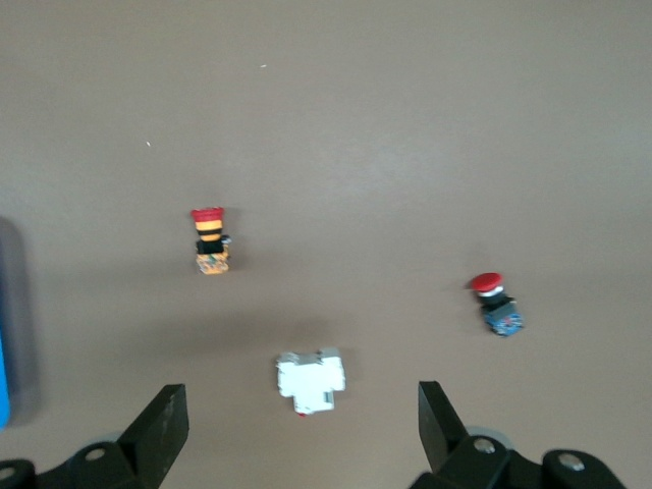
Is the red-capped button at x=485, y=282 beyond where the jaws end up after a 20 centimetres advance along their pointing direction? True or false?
true
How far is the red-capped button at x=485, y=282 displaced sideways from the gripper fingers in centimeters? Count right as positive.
21
